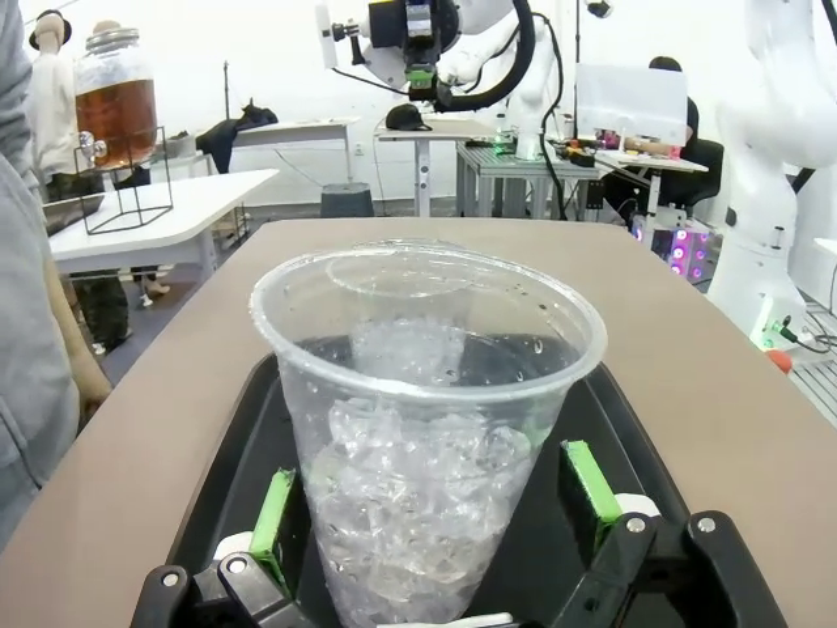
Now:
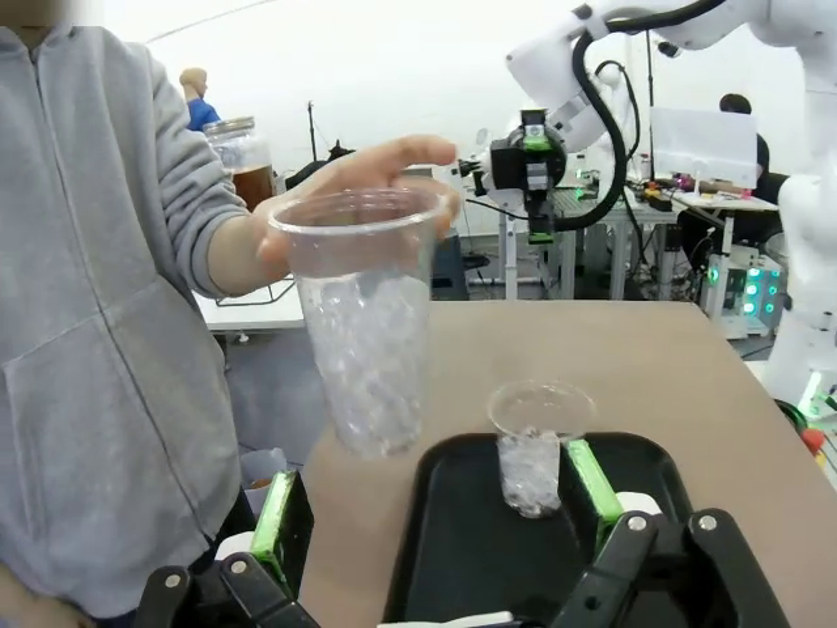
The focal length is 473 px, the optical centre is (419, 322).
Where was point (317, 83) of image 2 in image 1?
[235, 41]
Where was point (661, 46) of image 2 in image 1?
[590, 6]
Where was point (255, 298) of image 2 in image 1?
[125, 223]
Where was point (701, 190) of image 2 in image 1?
[626, 147]
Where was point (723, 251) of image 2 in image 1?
[649, 211]
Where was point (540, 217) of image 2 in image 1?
[422, 67]
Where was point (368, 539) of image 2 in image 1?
[176, 467]
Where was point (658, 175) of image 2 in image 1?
[581, 136]
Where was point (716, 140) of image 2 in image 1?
[643, 97]
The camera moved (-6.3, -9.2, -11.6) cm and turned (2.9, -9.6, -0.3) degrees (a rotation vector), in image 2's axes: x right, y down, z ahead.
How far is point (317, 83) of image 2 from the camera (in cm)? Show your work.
In image 1: (235, 41)
Lens distortion: too large to triangulate
Depth ≈ 357.4 cm
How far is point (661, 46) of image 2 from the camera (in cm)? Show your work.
In image 1: (590, 6)
Lens distortion: too large to triangulate
Depth ≈ 208.4 cm
